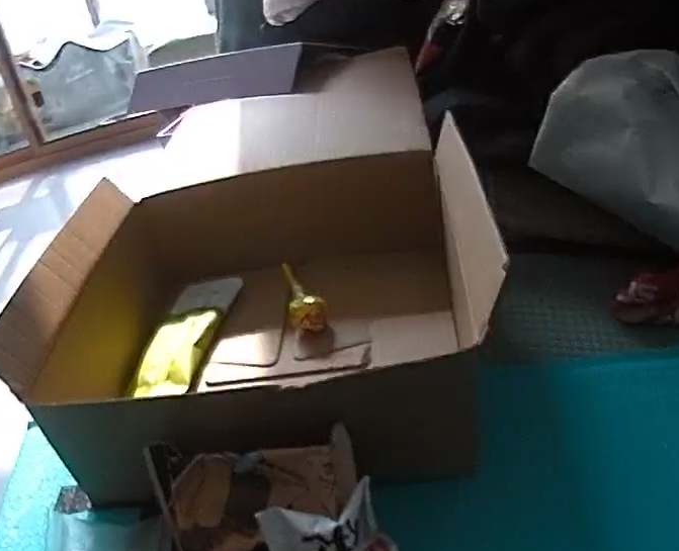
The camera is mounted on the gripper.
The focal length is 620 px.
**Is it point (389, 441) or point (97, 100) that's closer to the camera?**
Point (389, 441)

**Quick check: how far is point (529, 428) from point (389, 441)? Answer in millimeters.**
91 mm

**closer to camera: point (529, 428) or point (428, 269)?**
Point (529, 428)

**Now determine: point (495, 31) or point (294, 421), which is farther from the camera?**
Point (495, 31)

